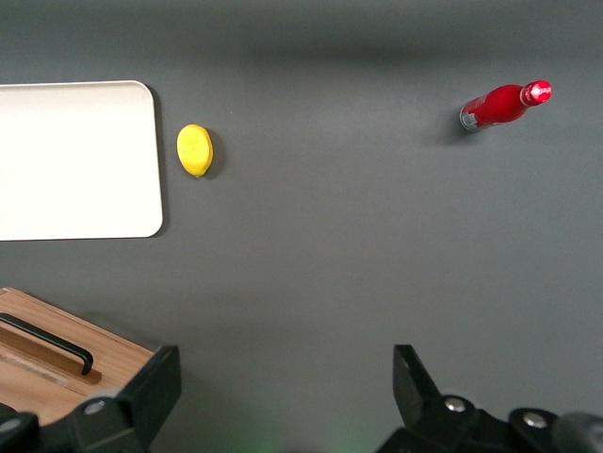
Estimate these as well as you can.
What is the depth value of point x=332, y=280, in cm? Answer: 66.5
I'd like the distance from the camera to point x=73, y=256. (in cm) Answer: 66.3
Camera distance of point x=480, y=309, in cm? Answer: 67.0
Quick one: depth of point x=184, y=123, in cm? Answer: 63.0
